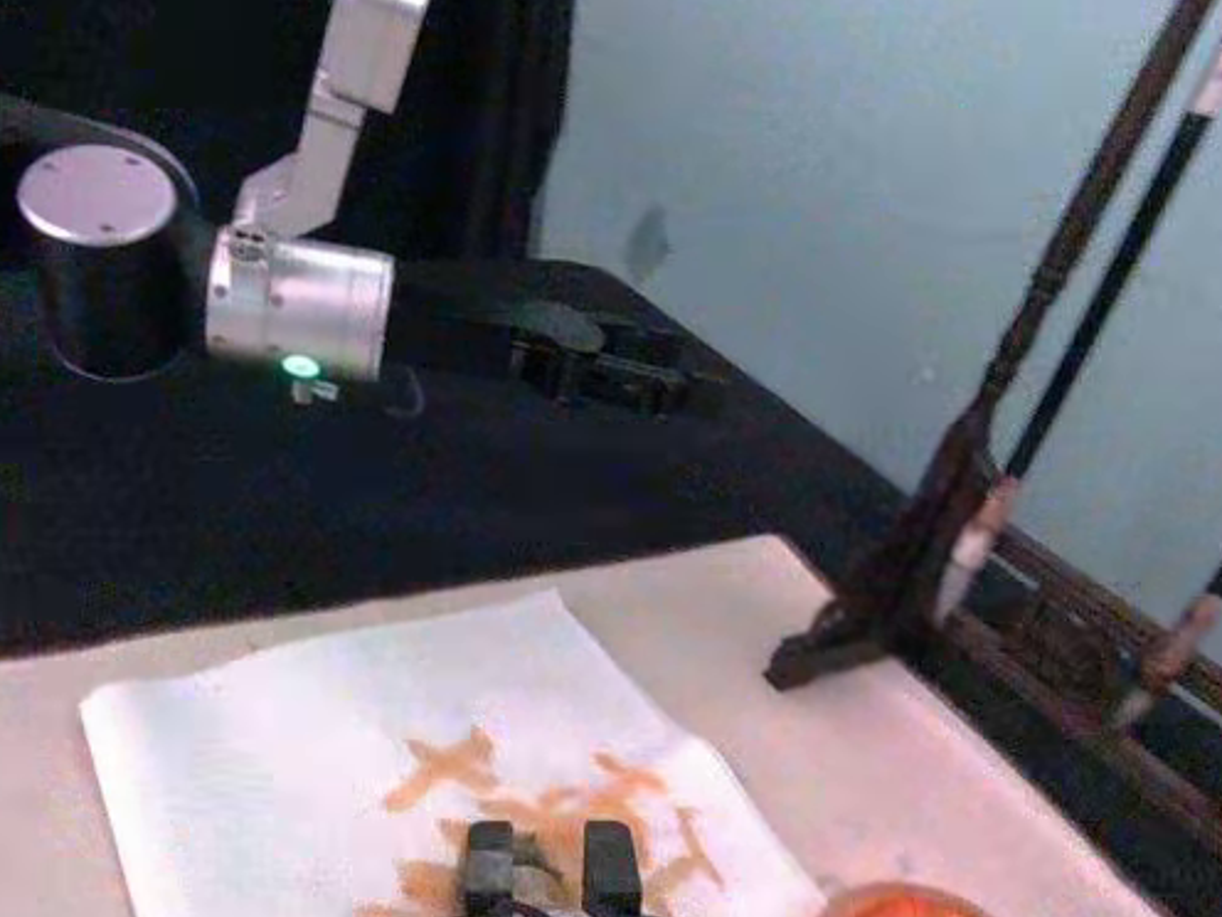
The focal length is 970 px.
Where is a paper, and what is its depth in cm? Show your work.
Position in the image: (294, 790)
Edge pixels: (137, 913), (713, 751)
Apparent span = √((713 − 137)² + (913 − 751)²) = 598 px
Real span ≈ 22.6 cm
Depth = focal length × real span ÷ apparent span = 970 × 22.6 ÷ 598 = 36.7 cm
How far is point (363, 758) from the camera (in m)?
0.391
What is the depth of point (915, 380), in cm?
63.1
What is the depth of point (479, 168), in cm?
99.0
